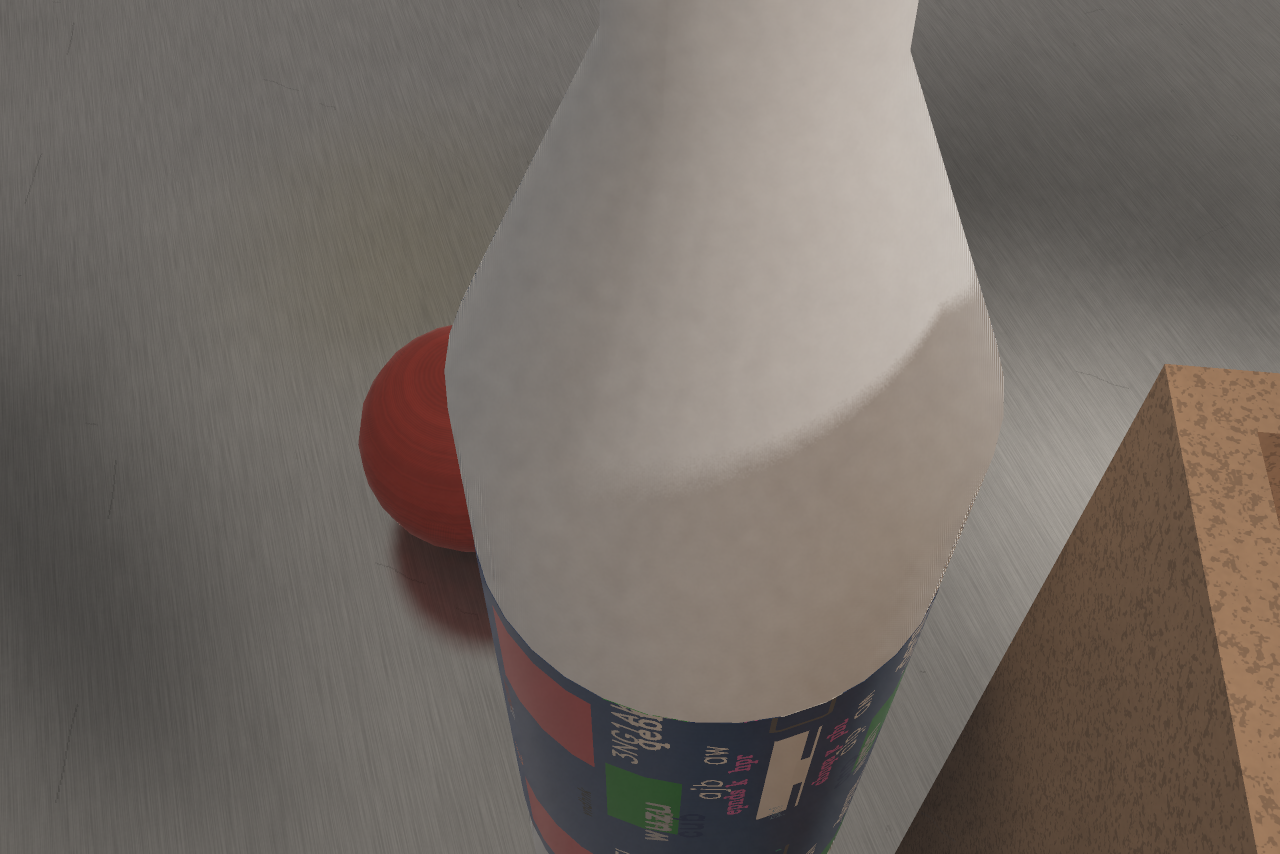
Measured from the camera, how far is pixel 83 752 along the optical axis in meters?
0.328

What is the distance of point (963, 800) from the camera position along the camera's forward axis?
7.70 inches

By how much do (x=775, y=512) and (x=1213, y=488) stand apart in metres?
0.046

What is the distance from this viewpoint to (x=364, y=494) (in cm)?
37.7

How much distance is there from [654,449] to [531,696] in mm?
77

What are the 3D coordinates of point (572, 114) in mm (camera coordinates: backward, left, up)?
(-132, 7, 33)

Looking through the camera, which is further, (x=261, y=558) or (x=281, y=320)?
(x=281, y=320)

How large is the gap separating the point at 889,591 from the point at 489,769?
0.196 m

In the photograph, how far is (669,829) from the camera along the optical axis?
0.214 meters

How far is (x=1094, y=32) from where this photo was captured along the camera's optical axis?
1.687 feet

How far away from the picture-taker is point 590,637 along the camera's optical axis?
0.537 feet

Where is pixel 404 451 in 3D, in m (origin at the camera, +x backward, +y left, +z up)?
(-0.324, 0.062, -0.006)

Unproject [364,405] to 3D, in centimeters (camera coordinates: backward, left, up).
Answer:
(-34.2, 7.6, 0.6)

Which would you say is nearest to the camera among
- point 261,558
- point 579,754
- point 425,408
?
point 579,754

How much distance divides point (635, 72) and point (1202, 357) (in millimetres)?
347

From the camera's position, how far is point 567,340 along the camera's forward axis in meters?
0.137

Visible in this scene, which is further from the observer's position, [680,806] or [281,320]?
[281,320]

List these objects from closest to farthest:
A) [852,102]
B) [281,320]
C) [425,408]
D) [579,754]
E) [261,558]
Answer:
[852,102] < [579,754] < [425,408] < [261,558] < [281,320]

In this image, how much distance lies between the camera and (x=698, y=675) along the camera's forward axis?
0.535ft

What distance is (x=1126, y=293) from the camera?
42.7 centimetres

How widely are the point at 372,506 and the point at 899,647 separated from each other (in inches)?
8.95

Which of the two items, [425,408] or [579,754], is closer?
[579,754]

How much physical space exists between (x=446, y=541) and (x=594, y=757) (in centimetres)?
14.8
